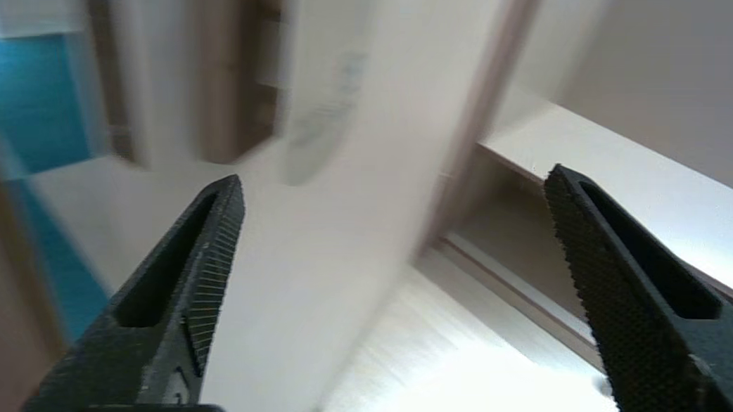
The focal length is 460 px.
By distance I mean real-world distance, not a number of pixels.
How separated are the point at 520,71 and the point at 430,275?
613 mm

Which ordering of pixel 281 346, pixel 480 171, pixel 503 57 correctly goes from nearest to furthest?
pixel 281 346 → pixel 503 57 → pixel 480 171

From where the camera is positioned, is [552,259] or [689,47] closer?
[689,47]

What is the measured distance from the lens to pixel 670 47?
3.640 ft

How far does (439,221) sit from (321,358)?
0.605 meters

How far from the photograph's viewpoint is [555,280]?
138.3 cm

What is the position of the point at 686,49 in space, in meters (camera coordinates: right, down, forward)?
(0.752, -0.368, 1.091)

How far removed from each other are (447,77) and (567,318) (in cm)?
77.2

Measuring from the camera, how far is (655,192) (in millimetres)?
1099

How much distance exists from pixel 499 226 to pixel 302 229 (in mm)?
1123

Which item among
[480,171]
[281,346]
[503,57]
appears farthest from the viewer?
[480,171]

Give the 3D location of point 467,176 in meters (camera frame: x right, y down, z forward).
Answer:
(0.282, -0.082, 1.300)

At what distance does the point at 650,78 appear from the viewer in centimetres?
116.5

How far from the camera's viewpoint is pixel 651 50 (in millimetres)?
1140

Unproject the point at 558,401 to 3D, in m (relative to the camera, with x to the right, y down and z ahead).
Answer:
(0.457, 0.467, 1.102)

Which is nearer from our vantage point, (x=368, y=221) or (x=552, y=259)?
(x=368, y=221)

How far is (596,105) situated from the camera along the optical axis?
1280mm

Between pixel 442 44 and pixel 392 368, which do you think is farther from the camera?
pixel 392 368

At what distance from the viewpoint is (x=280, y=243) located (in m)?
0.513

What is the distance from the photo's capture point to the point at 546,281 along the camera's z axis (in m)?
1.373

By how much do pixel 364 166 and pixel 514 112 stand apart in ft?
2.311

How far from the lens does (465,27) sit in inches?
30.02

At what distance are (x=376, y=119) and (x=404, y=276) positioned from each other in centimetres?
80.1
